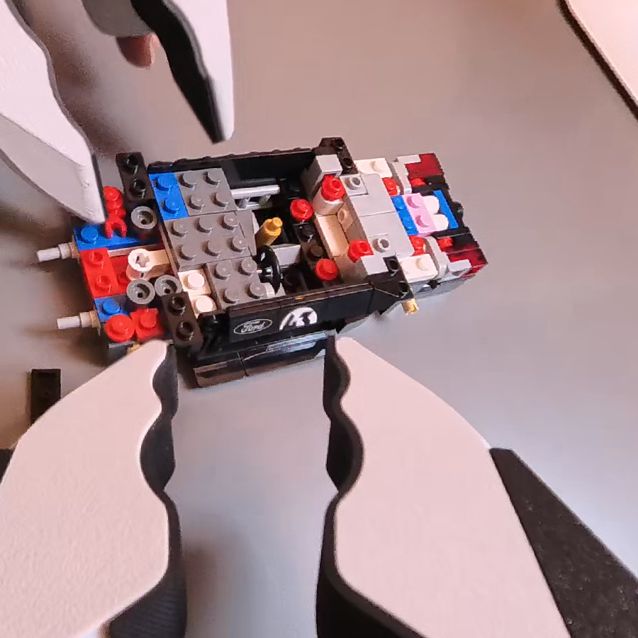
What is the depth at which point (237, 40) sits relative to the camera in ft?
0.813

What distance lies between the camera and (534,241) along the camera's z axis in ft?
0.861

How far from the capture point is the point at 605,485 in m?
0.218

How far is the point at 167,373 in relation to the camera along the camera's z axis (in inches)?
4.50

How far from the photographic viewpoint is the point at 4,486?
78 mm

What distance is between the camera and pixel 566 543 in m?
0.078

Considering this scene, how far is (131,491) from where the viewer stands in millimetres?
80

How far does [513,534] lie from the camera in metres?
0.079

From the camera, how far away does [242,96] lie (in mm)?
235
